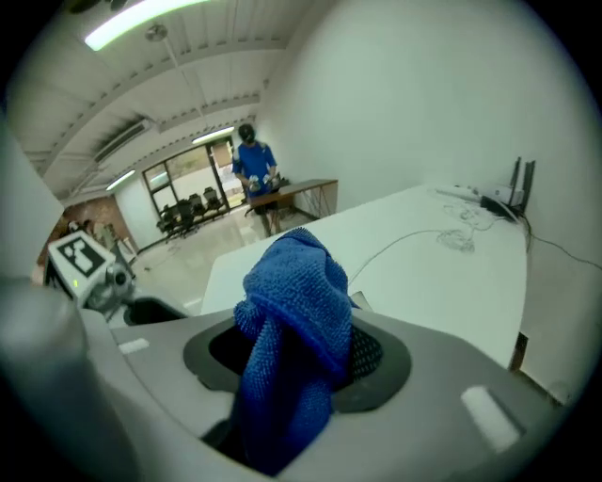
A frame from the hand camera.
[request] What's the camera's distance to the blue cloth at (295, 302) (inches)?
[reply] 2.2 in
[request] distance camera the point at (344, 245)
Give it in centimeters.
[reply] 35.6 cm
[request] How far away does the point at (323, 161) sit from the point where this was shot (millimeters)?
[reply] 1576 mm
